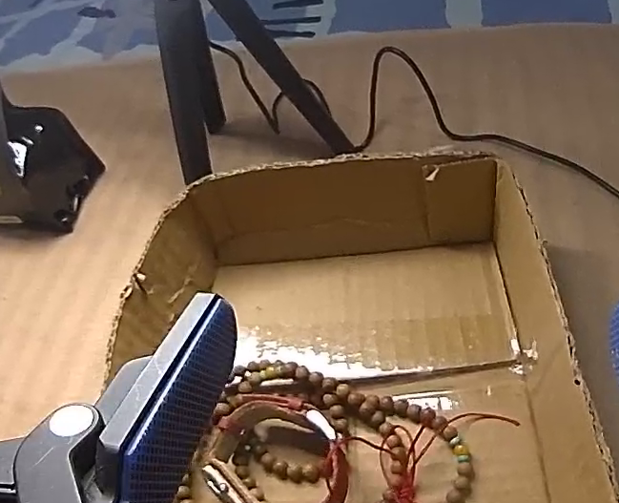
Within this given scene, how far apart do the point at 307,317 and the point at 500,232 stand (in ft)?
0.35

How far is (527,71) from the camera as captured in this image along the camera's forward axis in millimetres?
400

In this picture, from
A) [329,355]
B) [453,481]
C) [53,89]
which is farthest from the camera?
[53,89]

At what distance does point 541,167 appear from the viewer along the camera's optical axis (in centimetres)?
33.4

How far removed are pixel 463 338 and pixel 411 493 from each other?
80 mm

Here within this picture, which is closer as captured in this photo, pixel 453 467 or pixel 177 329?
pixel 177 329

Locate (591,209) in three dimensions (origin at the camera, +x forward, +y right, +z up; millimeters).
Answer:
(306, 159, 20)

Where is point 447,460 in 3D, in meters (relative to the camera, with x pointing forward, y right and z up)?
(0.236, 0.055, -0.091)

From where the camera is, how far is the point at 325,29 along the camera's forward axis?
1.690 feet

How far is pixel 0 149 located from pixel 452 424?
0.31 metres

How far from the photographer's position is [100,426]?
0.09m

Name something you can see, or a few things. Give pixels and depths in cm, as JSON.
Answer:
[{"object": "black tripod", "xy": [188, 44], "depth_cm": 28.6}, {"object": "leather-strap watch", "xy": [264, 492], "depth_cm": 24.4}, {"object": "shallow cardboard box", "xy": [531, 235], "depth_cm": 23.1}]

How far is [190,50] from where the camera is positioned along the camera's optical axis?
0.945ft

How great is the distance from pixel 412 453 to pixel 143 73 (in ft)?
1.35

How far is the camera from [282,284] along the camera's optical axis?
1.031 feet

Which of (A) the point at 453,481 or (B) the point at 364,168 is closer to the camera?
(A) the point at 453,481

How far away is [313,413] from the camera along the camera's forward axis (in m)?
0.24

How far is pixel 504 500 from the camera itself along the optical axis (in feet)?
0.71
